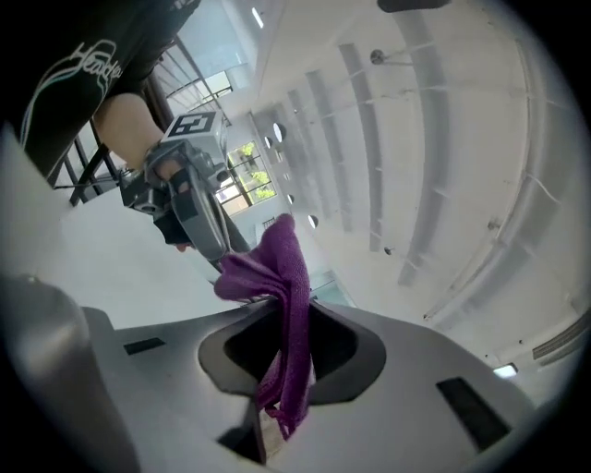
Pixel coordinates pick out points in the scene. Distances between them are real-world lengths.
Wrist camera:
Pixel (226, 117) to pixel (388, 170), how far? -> 7.35 metres.
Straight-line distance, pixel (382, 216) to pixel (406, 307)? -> 2.77 metres.
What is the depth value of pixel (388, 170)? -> 2.71 metres.
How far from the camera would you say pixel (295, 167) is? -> 6.87 metres.
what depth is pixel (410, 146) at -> 1.86 metres.
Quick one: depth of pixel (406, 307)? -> 3.17 metres.
